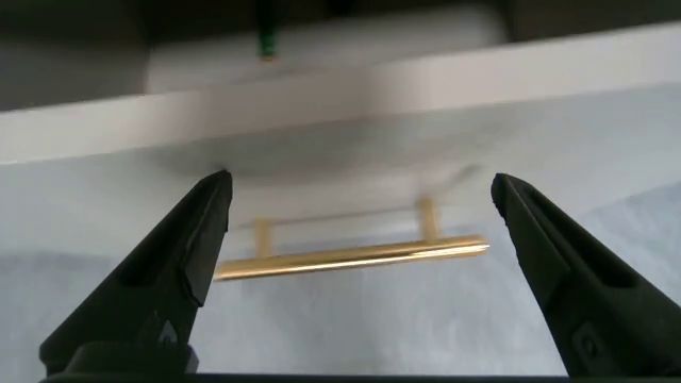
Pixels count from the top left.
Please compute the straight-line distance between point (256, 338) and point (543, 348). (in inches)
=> 20.3 inches
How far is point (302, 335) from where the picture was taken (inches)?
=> 25.4 inches
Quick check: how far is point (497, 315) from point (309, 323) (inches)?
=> 13.5 inches
